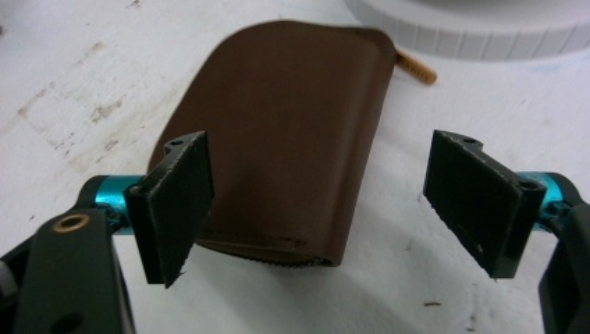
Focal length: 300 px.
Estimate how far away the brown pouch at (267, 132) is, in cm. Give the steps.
Physical size ≈ 7.8 cm
Opposite edges: (177, 108), (366, 159)
Size in pixels = √((366 − 177)² + (159 − 108)²) = 196 px
Distance from the camera = focal length × physical size / size in pixels = 300 × 7.8 / 196 = 11.9 cm
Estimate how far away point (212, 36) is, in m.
0.198
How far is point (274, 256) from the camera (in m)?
0.102
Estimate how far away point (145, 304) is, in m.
0.123
